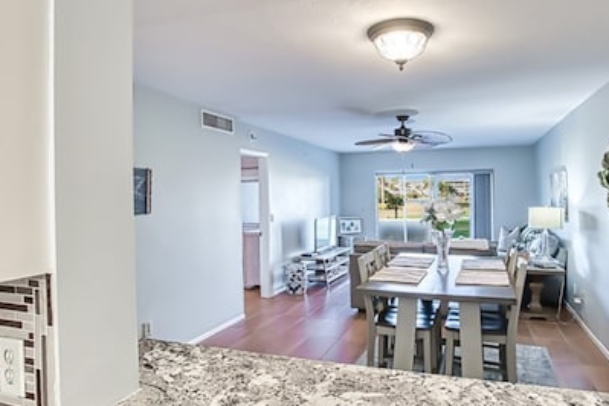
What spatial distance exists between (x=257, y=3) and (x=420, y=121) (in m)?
3.74

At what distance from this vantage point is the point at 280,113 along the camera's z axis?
16.0ft

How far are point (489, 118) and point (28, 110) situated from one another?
525 cm

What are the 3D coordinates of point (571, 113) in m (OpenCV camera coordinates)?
(2.97, -1.00, 4.85)

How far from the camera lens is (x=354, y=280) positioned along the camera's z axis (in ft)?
16.9

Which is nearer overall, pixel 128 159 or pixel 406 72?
pixel 128 159

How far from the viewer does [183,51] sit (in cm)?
280

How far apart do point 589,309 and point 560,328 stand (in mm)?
385

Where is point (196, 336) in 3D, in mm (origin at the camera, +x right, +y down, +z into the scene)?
(-1059, 1302, 4360)

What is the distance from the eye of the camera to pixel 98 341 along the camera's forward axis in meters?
0.92

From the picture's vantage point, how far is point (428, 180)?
892 centimetres

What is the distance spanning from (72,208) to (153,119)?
311cm

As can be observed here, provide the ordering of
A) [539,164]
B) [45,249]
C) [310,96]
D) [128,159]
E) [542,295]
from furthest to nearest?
[539,164] → [542,295] → [310,96] → [128,159] → [45,249]

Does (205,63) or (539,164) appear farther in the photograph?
(539,164)

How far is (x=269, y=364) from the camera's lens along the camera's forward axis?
1.15m

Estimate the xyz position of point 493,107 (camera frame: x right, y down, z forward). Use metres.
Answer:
(1.99, -1.01, 4.59)

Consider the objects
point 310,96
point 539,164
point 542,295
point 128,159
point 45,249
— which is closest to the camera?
point 45,249

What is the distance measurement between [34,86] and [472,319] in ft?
9.29

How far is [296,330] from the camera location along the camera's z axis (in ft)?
15.3

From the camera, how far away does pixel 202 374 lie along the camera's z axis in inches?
43.3

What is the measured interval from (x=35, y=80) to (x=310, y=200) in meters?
6.90

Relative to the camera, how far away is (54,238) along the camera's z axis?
83 cm

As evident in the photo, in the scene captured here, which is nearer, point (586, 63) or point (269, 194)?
point (586, 63)
